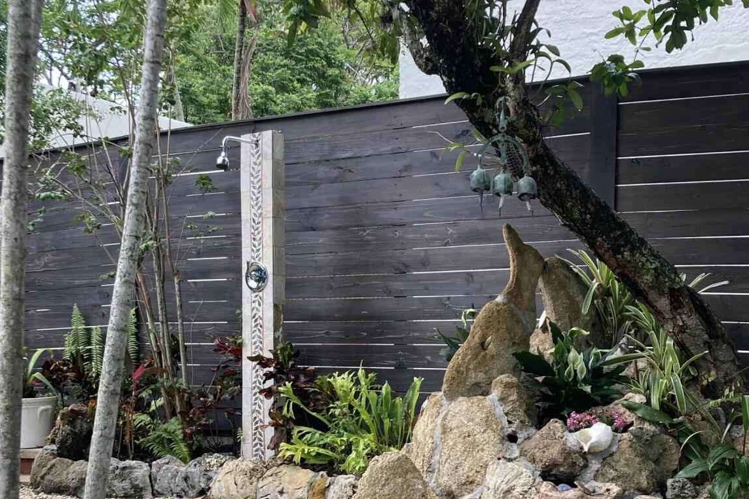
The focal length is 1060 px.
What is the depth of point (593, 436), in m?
3.470
